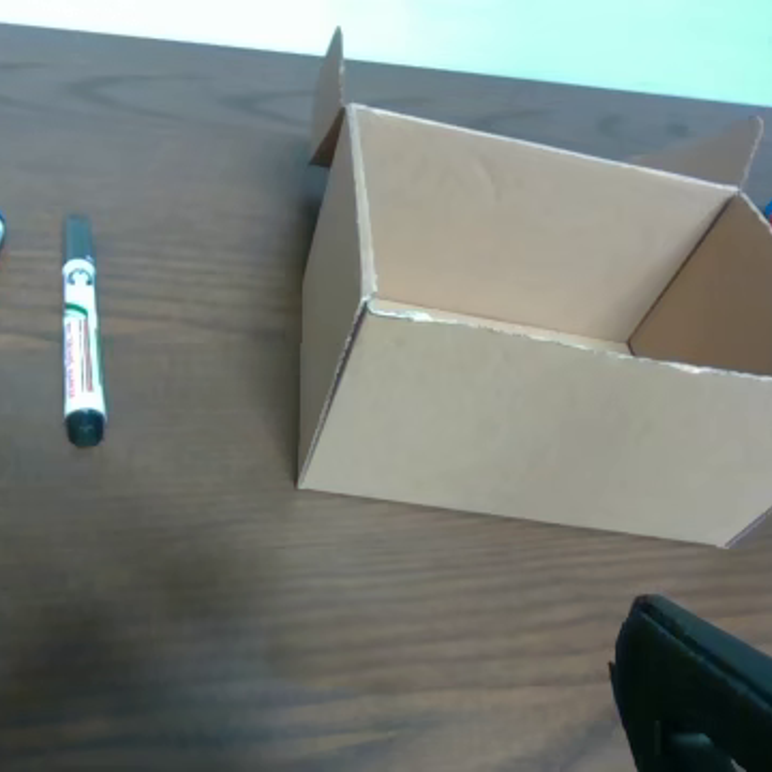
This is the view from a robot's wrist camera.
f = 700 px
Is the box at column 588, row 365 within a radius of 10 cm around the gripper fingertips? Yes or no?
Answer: no
